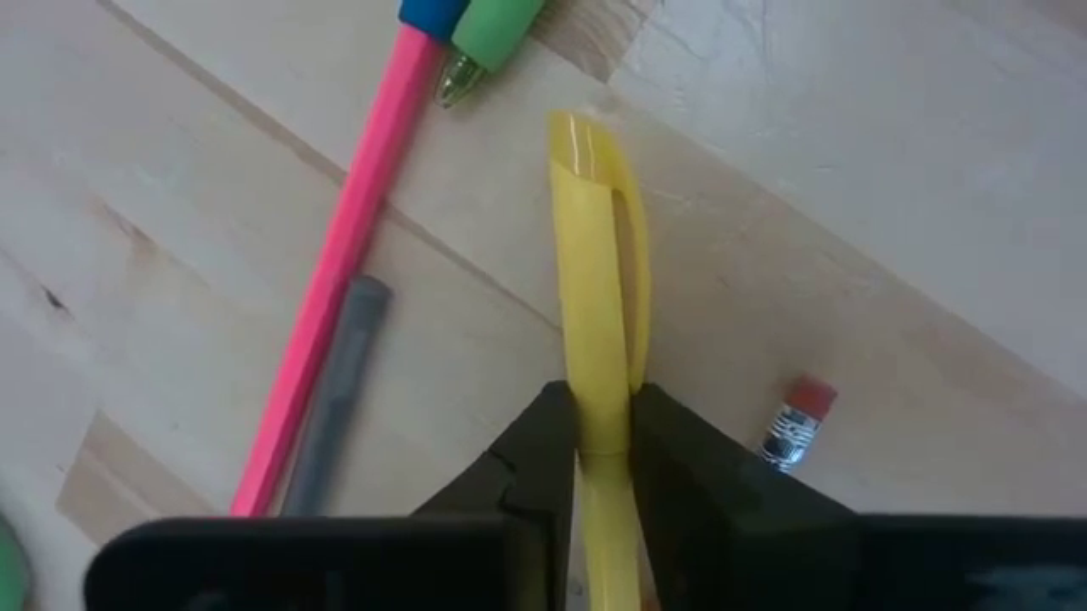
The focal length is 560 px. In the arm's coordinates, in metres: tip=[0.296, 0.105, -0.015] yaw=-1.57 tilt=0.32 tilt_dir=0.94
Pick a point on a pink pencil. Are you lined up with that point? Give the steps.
Pink pencil: at (342, 274)
Where the gripper would land: (599, 403)
Offset right in the image ≈ -0.056 m
Offset up in the image ≈ 0.024 m
Image right, in the arm's axes = (cos(yaw), sin(yaw)) = (cos(-1.57), sin(-1.57)) = (0.001, -1.000)
Image up, in the arm's axes = (-sin(yaw), cos(yaw)) = (1.000, 0.001)
Move = offset right × image right + offset up × image up = -0.056 × (0.001, -1.000) + 0.024 × (1.000, 0.001) = (0.024, 0.056) m
New position = tip + move = (0.296, 0.105) + (0.024, 0.056) = (0.320, 0.161) m
Distance to move = √(0.024² + 0.056²) = 0.061 m
Lined up (within 0.02 m)? 0.061 ≥ 0.02, so no
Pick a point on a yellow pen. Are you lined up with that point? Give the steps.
Yellow pen: at (595, 323)
Where the gripper would land: (599, 403)
Offset right in the image ≈ 0.000 m
Offset up in the image ≈ 0.017 m
Image right, in the arm's axes = (cos(yaw), sin(yaw)) = (cos(-1.57), sin(-1.57)) = (0.001, -1.000)
Image up, in the arm's axes = (-sin(yaw), cos(yaw)) = (1.000, 0.001)
Move = offset right × image right + offset up × image up = 0.000 × (0.001, -1.000) + 0.017 × (1.000, 0.001) = (0.017, 0.000) m
New position = tip + move = (0.296, 0.105) + (0.017, 0.000) = (0.313, 0.105) m
Distance to move = √(0.017² + 0.000²) = 0.017 m
Lined up (within 0.02 m)? 0.017 < 0.02, so yes
